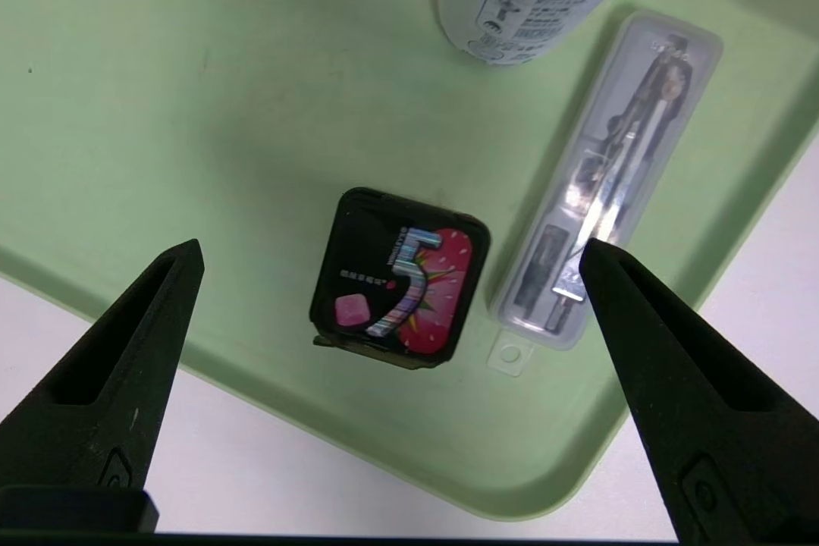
If this photo were printed as a transparency, would the case located at (605,177) appear on the right or left when viewed face-up? Right
Does hugging the left side of the frame give less or more clearance from the case located at (605,177) than hugging the right side? More
